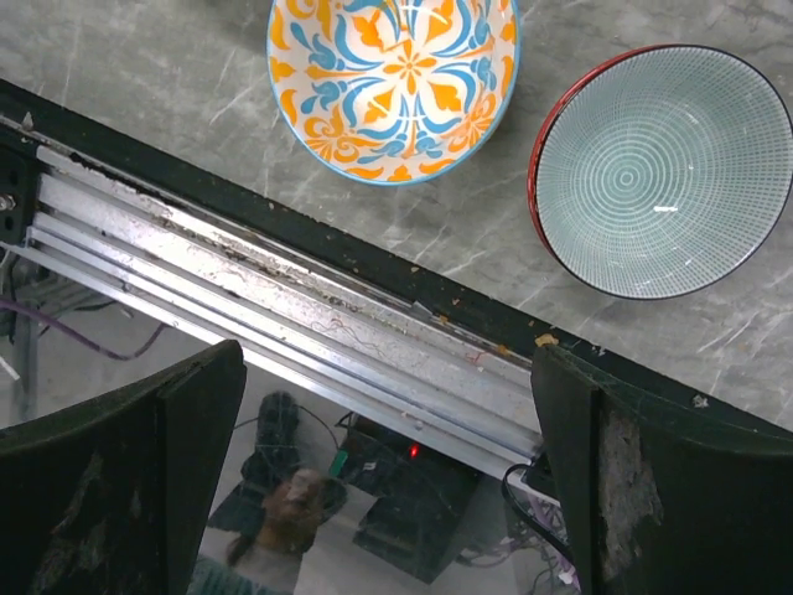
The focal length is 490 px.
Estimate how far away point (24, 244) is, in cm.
36.2
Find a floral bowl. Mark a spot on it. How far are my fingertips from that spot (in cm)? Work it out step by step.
Where the fingertips would meet: pixel (395, 349), depth: about 14.9 cm
Floral bowl: pixel (392, 89), depth: about 27.1 cm
Ahead = object depth - fingertip depth = 27.1 - 14.9 = 12.2 cm
Right of the fingertips: about -0.5 cm
Down from the fingertips: about -13.1 cm
Straight-line distance = sqrt(ahead^2 + right^2 + down^2) = sqrt(12.2^2 + (-0.5)^2 + (-13.1)^2) = 17.9 cm
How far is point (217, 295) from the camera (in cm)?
35.6
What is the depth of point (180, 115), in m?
0.319
